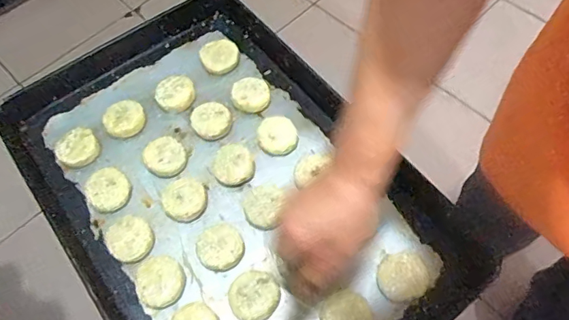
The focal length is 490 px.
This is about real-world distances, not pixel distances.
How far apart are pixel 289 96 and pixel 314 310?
317 millimetres

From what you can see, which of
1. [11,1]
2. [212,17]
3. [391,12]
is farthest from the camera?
[11,1]

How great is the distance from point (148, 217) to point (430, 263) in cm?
36.2

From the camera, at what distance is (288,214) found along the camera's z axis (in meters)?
0.429

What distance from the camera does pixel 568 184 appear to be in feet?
1.658

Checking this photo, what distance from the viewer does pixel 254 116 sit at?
706 millimetres

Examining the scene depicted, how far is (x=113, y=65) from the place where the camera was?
2.486 feet

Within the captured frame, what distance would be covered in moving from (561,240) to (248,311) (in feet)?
1.216

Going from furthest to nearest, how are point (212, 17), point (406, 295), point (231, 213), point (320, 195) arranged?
point (212, 17)
point (231, 213)
point (406, 295)
point (320, 195)

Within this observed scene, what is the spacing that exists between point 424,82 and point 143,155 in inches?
15.83

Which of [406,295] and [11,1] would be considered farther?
[11,1]

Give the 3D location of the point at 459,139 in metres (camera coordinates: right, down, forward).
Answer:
(0.357, -0.042, 0.993)

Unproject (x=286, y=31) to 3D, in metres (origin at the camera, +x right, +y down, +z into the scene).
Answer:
(0.007, -0.377, 1.426)

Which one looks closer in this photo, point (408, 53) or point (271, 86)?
point (408, 53)

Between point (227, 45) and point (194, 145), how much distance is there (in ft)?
0.576

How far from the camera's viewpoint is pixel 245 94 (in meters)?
0.708

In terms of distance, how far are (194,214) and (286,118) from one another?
0.190 m

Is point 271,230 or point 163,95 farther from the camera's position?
point 163,95

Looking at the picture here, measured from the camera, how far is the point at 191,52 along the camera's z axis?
0.776 meters

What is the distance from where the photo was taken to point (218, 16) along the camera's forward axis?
2.618 feet

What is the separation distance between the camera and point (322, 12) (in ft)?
4.732

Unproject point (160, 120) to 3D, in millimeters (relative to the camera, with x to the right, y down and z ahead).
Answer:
(-181, -58, 712)

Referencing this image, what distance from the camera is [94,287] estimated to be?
22.54 inches
